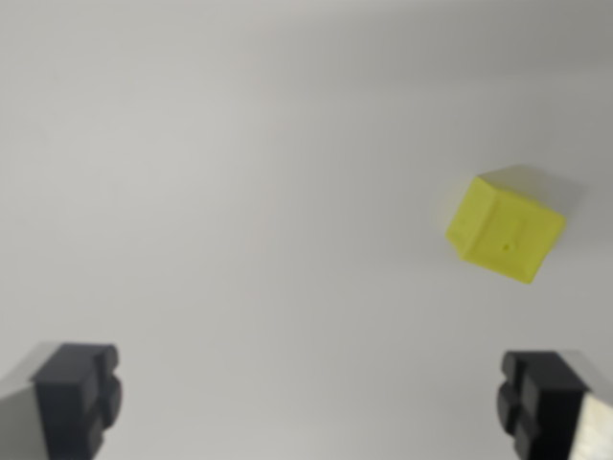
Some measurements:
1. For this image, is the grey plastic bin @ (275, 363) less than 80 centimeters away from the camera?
grey plastic bin not visible
2. Where in the image can you see a yellow cube?
(505, 230)
3. Where in the image can you see the pale worktop?
(211, 172)
4. For this image, is the camera closer to the spot at (231, 232) or not, when compared with the spot at (510, 206)?
nope
5. Tell me how far into the scene the spot at (114, 271) sits, measured from the camera. [centimeters]
41.2
